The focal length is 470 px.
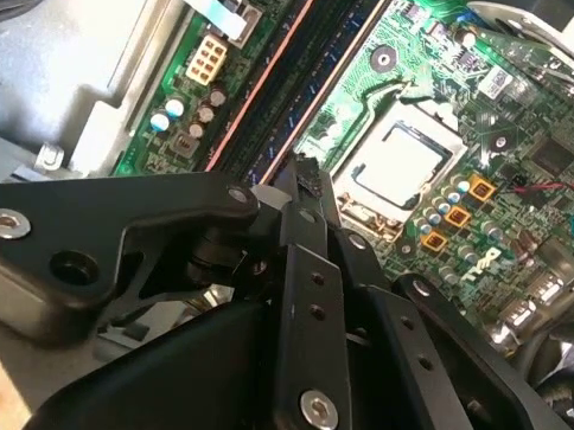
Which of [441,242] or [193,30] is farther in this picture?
[441,242]

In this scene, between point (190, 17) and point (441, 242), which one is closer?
point (190, 17)

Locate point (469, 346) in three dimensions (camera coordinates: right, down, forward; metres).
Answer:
(0.040, 0.029, 0.103)

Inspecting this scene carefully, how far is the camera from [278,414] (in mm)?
61

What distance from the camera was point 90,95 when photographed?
0.742ft

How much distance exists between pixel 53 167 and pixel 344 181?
0.140 meters

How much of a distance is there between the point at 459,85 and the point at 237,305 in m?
0.175

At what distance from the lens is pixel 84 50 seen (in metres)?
0.216

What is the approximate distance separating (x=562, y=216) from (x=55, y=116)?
27.4cm

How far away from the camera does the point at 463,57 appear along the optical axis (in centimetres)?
21.0

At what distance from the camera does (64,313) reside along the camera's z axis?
2.52 inches

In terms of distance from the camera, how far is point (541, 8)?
0.456ft

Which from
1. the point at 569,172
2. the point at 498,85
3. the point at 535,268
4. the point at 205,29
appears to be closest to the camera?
the point at 205,29

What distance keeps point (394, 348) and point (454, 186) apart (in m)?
0.174

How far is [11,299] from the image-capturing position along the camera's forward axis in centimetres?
6.3

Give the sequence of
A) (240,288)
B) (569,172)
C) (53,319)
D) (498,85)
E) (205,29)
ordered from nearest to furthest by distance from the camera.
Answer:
(53,319) → (240,288) → (205,29) → (498,85) → (569,172)

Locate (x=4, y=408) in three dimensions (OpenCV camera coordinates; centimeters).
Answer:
(-3.7, 2.5, 6.1)

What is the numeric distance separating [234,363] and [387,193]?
179 mm

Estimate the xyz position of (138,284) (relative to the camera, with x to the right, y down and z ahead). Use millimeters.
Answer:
(-30, 14, 95)

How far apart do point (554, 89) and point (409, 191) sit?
0.078m

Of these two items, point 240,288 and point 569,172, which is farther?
point 569,172

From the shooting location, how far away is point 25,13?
0.207 m

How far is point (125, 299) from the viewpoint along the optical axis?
0.091 m
